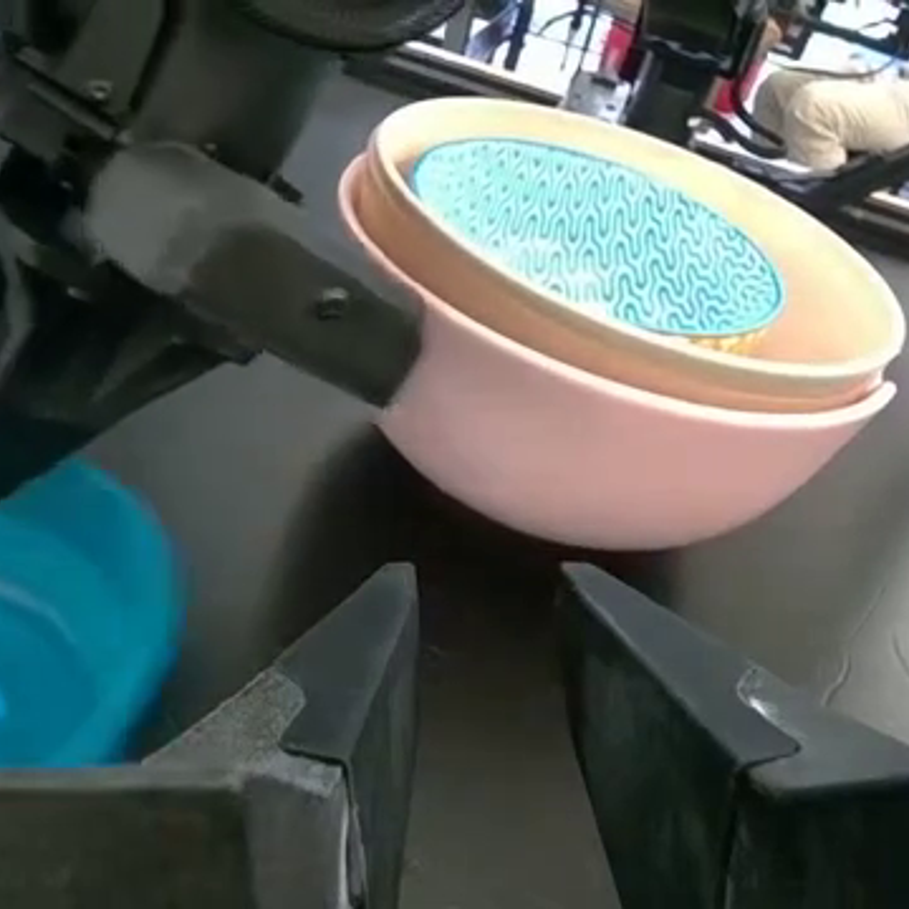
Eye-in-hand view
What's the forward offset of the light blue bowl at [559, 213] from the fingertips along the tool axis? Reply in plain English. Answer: Close to 22.4 centimeters.
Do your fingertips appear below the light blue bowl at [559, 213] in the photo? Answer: Yes.
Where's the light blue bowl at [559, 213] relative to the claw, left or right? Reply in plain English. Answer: My answer: right.
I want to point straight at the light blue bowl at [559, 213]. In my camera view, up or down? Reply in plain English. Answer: That's a move up.
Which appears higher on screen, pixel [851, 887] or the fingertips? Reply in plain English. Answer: The fingertips are higher in the image.
